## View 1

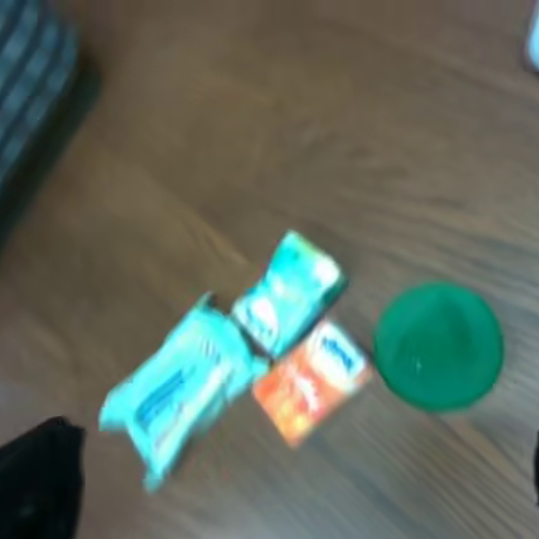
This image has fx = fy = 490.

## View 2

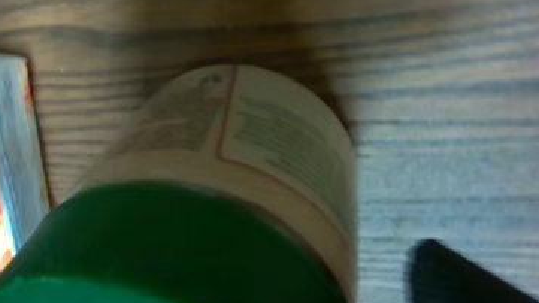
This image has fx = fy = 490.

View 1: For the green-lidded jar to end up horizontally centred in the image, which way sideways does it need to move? Left
